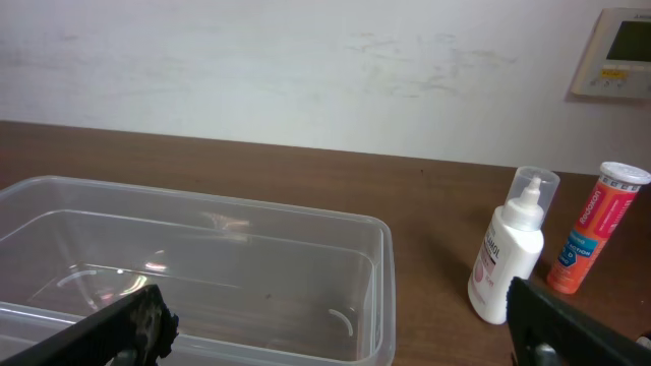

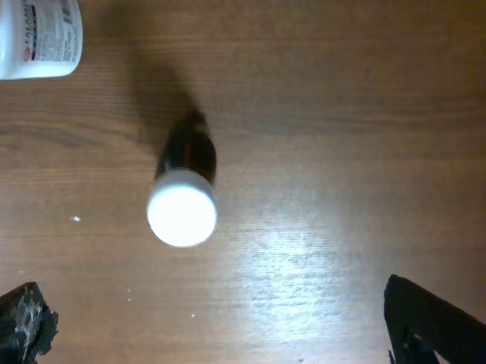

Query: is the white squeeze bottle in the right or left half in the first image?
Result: right
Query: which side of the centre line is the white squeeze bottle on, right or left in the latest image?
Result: left
